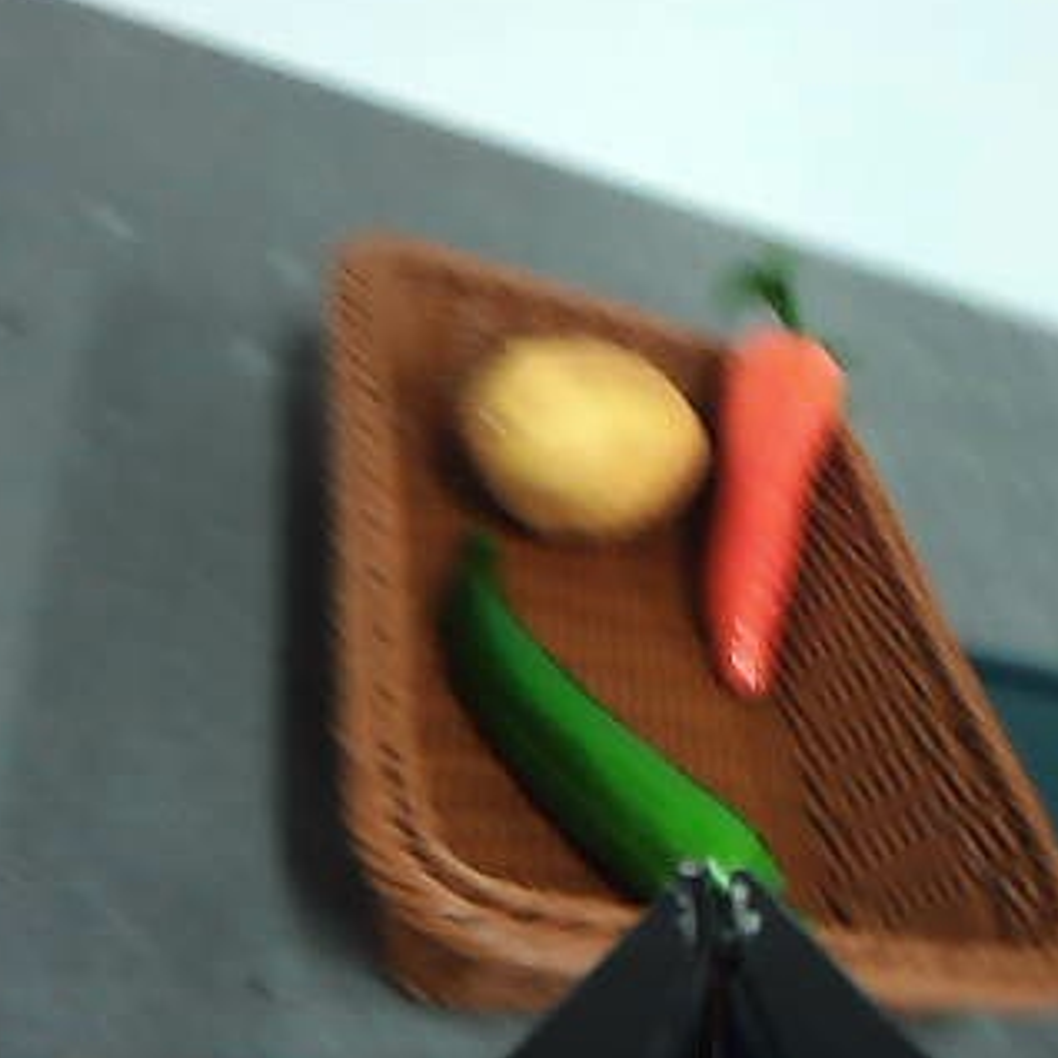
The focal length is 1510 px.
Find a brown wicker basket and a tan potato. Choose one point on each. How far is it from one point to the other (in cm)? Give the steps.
Brown wicker basket: at (384, 876), depth ≈ 29.9 cm
Tan potato: at (577, 440), depth ≈ 46.1 cm
Difference across the image ≈ 10.8 cm
Depth difference = 46.1 - 29.9 = 16.2 cm
Total distance = √(difference across the image² + depth difference²) = √(10.8² + 16.2²) = 19.5 cm
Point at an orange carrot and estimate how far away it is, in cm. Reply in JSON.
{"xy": [770, 497], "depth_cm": 50.3}
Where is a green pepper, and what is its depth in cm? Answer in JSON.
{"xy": [583, 746], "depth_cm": 39.0}
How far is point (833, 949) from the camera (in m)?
0.339
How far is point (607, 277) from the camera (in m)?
0.710
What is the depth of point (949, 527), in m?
0.676
